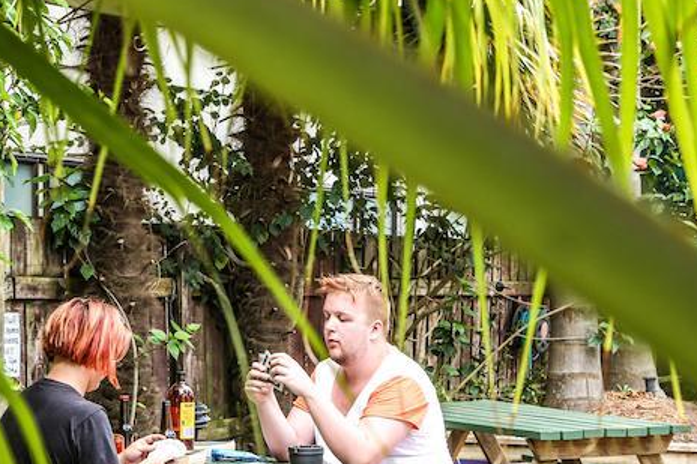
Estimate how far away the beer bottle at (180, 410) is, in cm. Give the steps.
Edges: (182, 374), (184, 444)
Actual span ≈ 26.7 cm
Span in pixels = √((184 - 182)² + (444 - 374)²) = 70 px
Focal length ≈ 1290 px
Depth = focal length · actual span / span in pixels = 1290 · 26.7 / 70 = 492.0 cm
